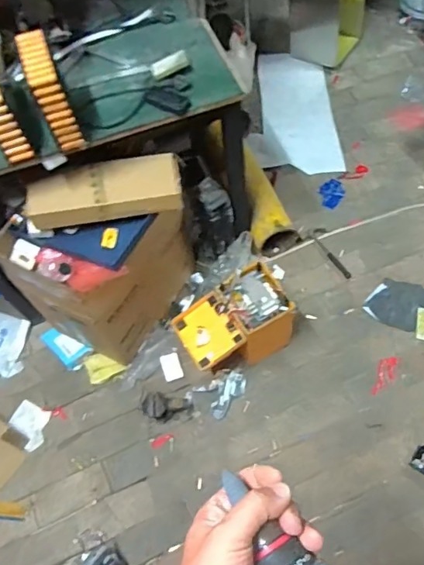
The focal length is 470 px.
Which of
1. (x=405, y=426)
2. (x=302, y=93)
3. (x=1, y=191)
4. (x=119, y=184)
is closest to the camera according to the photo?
(x=119, y=184)

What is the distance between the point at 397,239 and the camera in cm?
180.4

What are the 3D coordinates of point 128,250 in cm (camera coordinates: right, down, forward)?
(-20.9, -7.2, 126.8)

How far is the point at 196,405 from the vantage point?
154.7cm

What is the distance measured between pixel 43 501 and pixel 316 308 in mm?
1101

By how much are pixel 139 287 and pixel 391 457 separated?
3.146 feet

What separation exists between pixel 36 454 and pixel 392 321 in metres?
1.285

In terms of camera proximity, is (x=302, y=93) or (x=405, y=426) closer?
(x=405, y=426)

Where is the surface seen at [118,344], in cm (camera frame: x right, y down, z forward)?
(-30.2, 21.4, 158.6)

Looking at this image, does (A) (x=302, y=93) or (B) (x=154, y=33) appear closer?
(B) (x=154, y=33)

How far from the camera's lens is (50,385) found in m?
1.662

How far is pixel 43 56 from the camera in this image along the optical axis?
1.076 m

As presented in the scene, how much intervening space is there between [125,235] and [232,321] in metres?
0.397

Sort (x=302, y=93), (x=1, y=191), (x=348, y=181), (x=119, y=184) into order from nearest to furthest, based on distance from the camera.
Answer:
(x=119, y=184) → (x=1, y=191) → (x=348, y=181) → (x=302, y=93)

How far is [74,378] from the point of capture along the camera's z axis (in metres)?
1.657

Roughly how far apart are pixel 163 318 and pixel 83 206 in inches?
22.32

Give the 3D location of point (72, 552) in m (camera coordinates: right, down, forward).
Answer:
(-0.408, 0.802, 1.354)

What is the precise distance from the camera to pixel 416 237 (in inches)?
70.67

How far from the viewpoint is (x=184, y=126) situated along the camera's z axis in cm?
196.2

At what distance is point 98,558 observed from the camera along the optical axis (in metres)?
1.257

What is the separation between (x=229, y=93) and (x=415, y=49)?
4.983ft

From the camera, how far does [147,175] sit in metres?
1.277

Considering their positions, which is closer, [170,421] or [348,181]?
[170,421]
